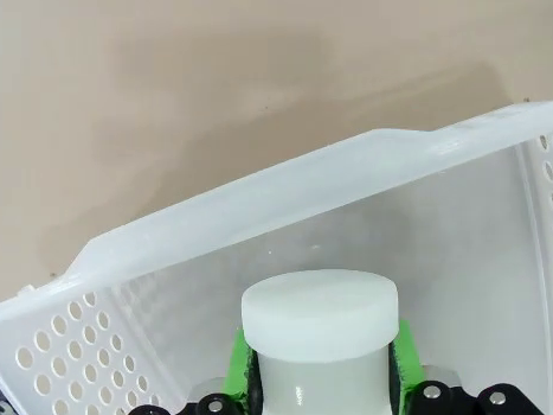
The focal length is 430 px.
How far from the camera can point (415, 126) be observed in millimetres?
148

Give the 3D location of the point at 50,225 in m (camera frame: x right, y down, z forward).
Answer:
(-0.105, 0.007, 0.180)

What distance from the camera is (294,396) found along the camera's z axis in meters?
0.126

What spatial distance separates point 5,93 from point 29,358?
0.385 ft

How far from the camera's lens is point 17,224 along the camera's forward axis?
18.3cm

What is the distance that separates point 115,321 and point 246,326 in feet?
0.241

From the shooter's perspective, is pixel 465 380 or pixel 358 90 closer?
pixel 358 90

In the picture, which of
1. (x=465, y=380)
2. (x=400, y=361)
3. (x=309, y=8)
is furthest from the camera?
(x=465, y=380)

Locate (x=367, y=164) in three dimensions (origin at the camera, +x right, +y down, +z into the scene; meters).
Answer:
(0.018, -0.008, 0.081)

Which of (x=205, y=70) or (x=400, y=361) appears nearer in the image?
(x=400, y=361)

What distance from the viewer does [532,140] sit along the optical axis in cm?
14.0

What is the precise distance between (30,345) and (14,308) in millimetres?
22

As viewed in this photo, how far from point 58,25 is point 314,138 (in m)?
0.117

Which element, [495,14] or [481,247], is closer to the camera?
[495,14]

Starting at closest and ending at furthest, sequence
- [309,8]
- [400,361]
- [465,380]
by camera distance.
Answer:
[400,361], [309,8], [465,380]

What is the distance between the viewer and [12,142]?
6.73 inches

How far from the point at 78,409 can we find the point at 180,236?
0.100m

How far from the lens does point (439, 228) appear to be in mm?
157

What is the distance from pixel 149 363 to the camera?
7.24 inches

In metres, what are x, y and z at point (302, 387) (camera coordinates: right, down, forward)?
(0.008, 0.055, 0.124)

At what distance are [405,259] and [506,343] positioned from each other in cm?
6.7

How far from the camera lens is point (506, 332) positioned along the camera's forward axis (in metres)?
0.167

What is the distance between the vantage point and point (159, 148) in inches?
6.40
